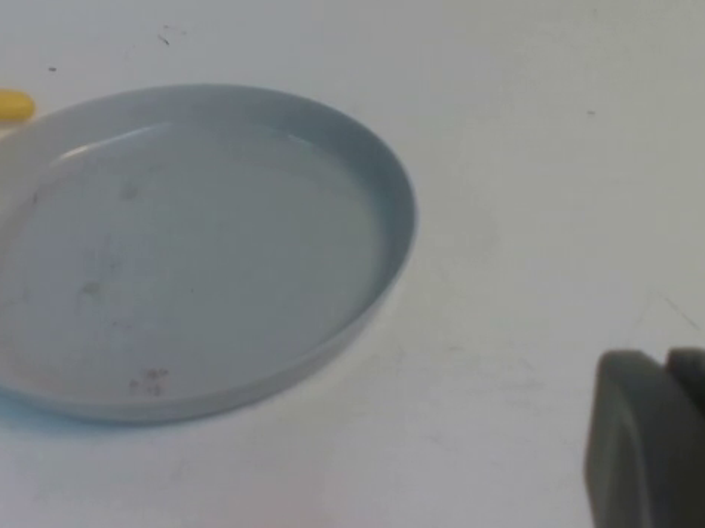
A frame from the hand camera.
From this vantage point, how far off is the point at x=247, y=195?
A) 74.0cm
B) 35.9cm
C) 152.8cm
B
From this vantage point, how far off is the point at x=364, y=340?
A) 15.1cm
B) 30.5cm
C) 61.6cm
B
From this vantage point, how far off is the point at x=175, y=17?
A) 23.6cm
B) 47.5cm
B
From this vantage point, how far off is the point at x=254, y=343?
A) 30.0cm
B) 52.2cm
A
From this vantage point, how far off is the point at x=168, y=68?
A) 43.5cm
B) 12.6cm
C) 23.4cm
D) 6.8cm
A
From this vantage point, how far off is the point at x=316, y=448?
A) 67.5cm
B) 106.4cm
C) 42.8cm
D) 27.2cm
D
